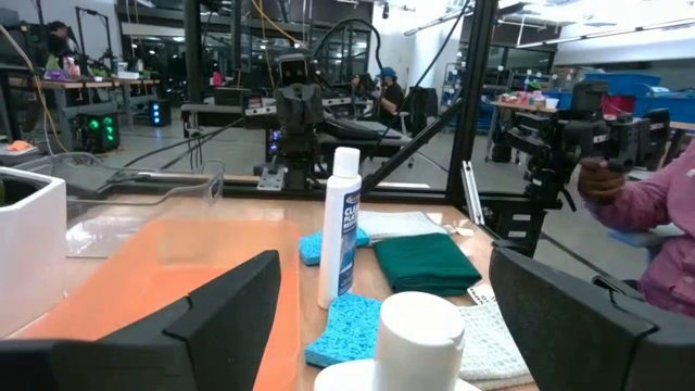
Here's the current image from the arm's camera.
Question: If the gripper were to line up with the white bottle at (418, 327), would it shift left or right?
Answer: Right, judging by the image.

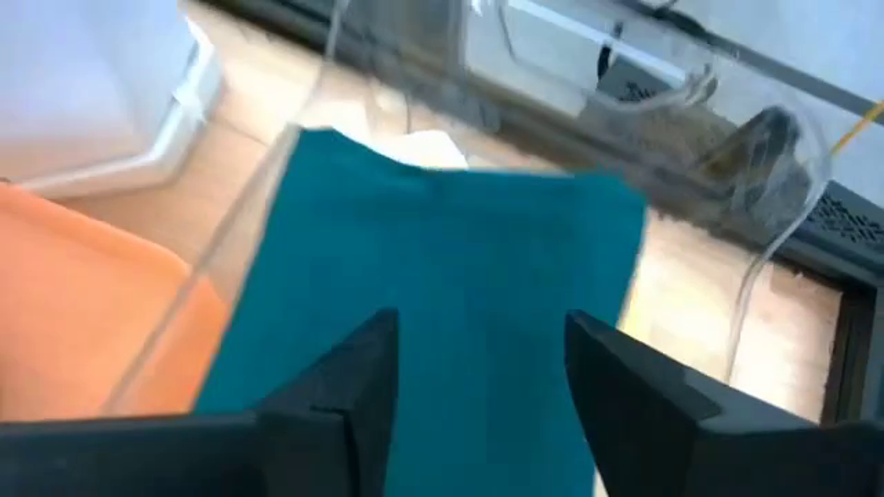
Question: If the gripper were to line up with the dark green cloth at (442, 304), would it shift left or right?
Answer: Left, judging by the image.

